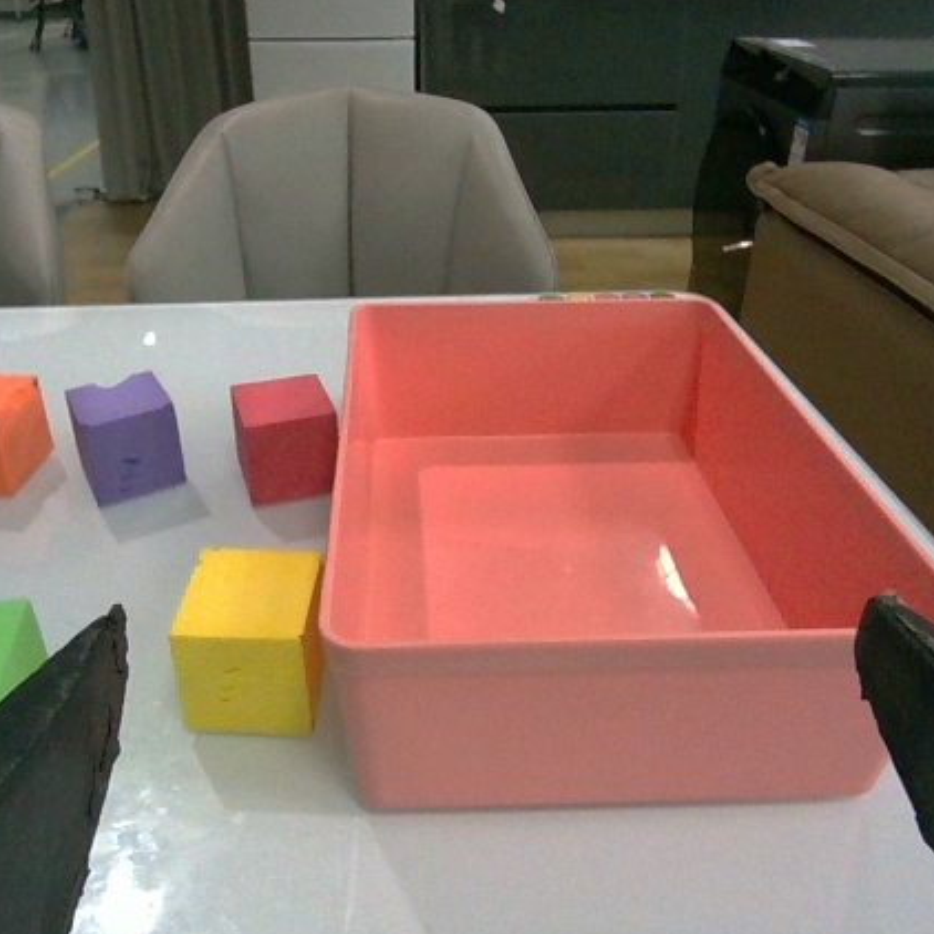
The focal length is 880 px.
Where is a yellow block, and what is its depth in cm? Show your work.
Pixel: (251, 638)
Edge pixels: (246, 549), (246, 733)
Size in the image = 733 - 549 = 184 px
Physical size ≈ 8.5 cm
Depth = focal length × physical size / size in the image = 880 × 8.5 / 184 = 40.7 cm
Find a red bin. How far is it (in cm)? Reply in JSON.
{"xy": [605, 727], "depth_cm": 34.4}
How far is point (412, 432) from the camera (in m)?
0.646
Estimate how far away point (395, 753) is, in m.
0.351
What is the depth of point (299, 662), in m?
0.384
